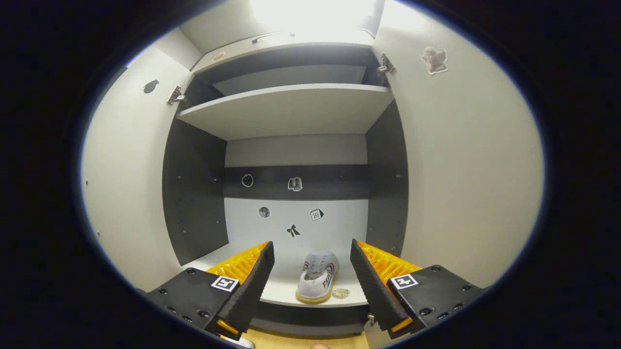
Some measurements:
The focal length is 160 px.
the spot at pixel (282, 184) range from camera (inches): 18.2
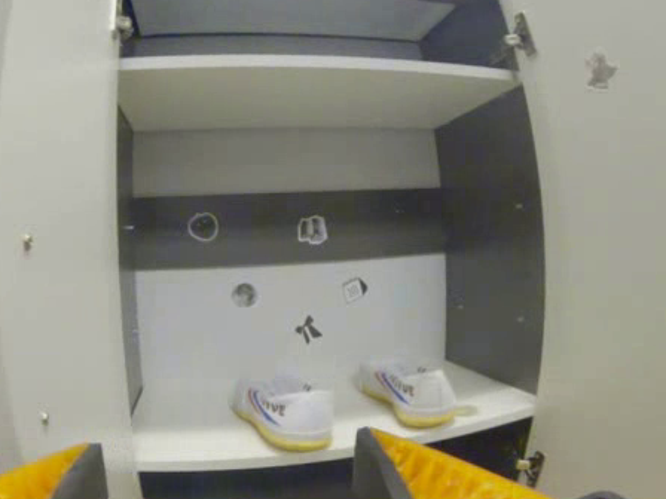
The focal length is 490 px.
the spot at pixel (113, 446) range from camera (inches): 12.7
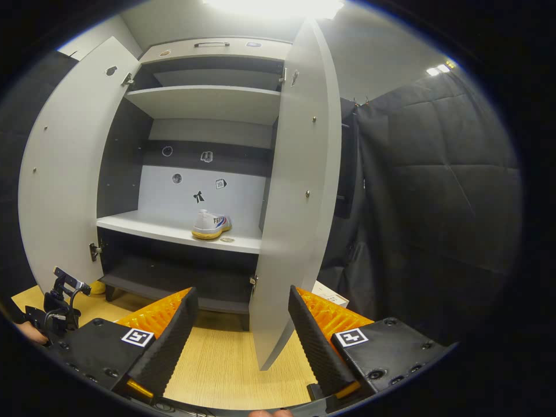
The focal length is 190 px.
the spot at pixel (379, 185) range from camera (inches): 36.2
